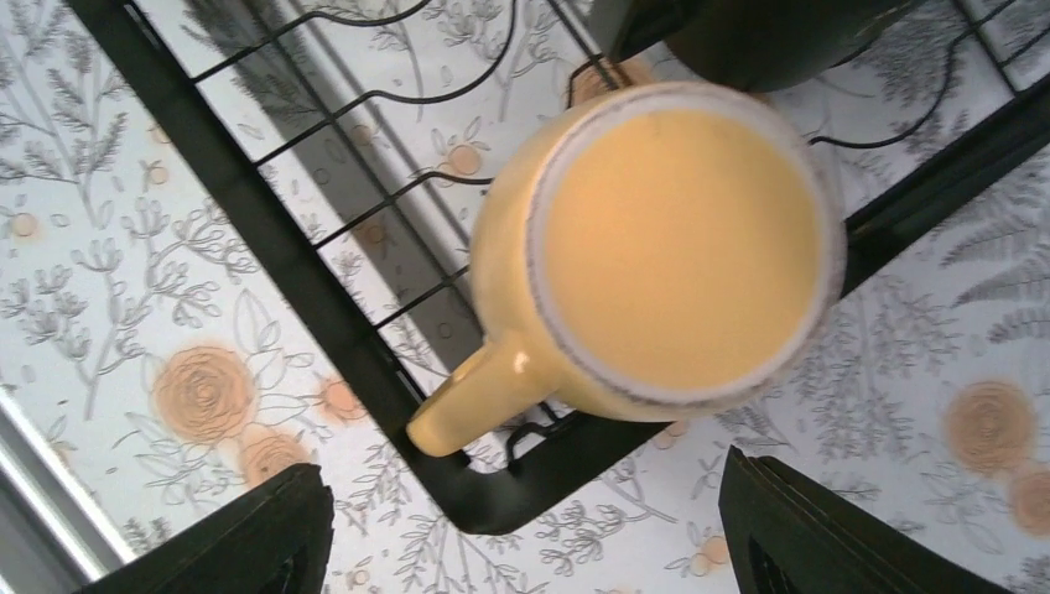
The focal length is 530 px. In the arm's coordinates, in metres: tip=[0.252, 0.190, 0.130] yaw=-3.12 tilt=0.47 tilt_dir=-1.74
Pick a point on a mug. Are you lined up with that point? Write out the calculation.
Mug: at (658, 244)
Going straight down, the gripper lands at: (514, 391)
Error right in the picture: about 0.021 m
Error up in the picture: about 0.044 m
Picture right, in the arm's axes = (cos(yaw), sin(yaw)) = (cos(-3.12), sin(-3.12)) = (-1.000, -0.022)
Picture up, in the arm's axes = (-sin(yaw), cos(yaw)) = (0.022, -1.000)
Move = error right * picture right + error up * picture up = 0.021 * (-1.000, -0.022) + 0.044 * (0.022, -1.000) = (-0.020, -0.044) m
Target = tip + move = (0.252, 0.190) + (-0.020, -0.044) = (0.232, 0.146) m
Distance to move = sqrt((-0.020)^2 + (-0.044)^2) = 0.048 m
Lined up (within 0.02 m)? 0.048 >= 0.02, so no
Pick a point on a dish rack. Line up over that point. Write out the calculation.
Dish rack: at (490, 501)
Going straight down, the gripper lands at: (514, 391)
Error right in the picture: about -0.009 m
Error up in the picture: about -0.027 m
Picture right, in the arm's axes = (cos(yaw), sin(yaw)) = (cos(-3.12), sin(-3.12)) = (-1.000, -0.022)
Picture up, in the arm's axes = (-sin(yaw), cos(yaw)) = (0.022, -1.000)
Move = error right * picture right + error up * picture up = -0.009 * (-1.000, -0.022) + (-0.027) * (0.022, -1.000) = (0.008, 0.027) m
Target = tip + move = (0.252, 0.190) + (0.008, 0.027) = (0.260, 0.217) m
Distance to move = sqrt(0.008^2 + 0.027^2) = 0.028 m
Lined up before the move (within 0.02 m)? 0.028 >= 0.02, so no
